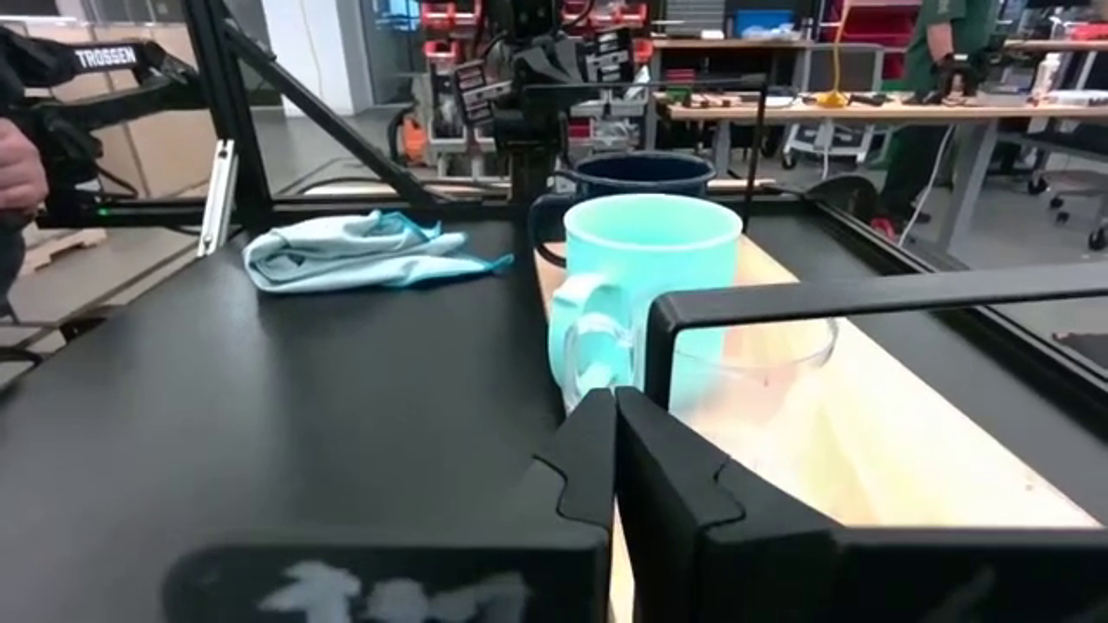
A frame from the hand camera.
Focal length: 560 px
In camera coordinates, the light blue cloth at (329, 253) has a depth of 54.2 cm.
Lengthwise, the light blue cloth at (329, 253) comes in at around 20.7 cm.
